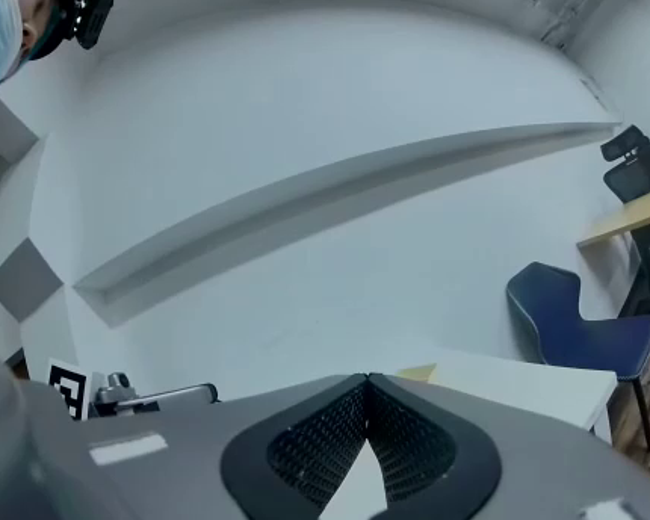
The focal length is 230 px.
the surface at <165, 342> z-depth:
71.8 centimeters
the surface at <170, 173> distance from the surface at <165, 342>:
55.9 centimeters
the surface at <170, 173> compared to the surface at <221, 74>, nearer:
the surface at <170, 173>
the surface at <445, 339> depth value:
73.6 centimeters
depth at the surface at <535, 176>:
96.6 centimeters
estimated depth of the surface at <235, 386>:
69.3 centimeters
